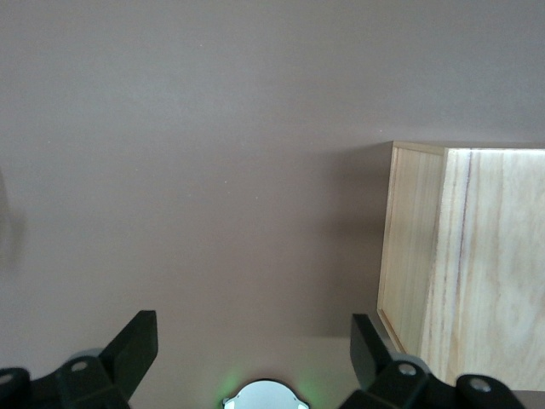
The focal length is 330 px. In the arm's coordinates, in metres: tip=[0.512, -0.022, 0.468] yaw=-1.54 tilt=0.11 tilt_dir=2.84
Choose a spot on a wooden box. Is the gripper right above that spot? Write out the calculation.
Wooden box: at (462, 290)
Spot straight below the gripper: (278, 192)
Gap right in the picture ~ 0.249 m
Gap up in the picture ~ -0.105 m
Picture right, in the arm's axes = (cos(yaw), sin(yaw)) = (cos(-1.54), sin(-1.54)) = (0.031, -1.000)
Picture up, in the arm's axes = (-sin(yaw), cos(yaw)) = (1.000, 0.031)
Move = gap right * picture right + gap up * picture up = 0.249 * (0.031, -1.000) + (-0.105) * (1.000, 0.031) = (-0.097, -0.252) m
Target = tip + move = (0.512, -0.022) + (-0.097, -0.252) = (0.415, -0.274) m
Distance to move = sqrt((-0.097)**2 + (-0.252)**2) = 0.270 m
Lined up (within 0.02 m)? 0.270 >= 0.02, so no
